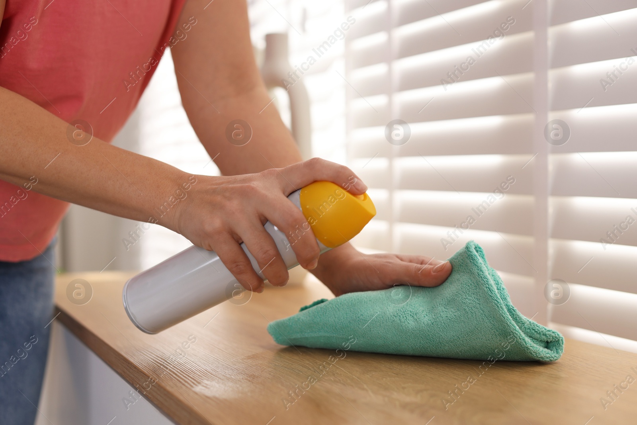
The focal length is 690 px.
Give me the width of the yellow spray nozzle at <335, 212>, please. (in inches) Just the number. 2.1
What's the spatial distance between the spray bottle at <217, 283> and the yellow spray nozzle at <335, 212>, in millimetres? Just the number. 116
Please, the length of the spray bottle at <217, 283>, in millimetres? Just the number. 215
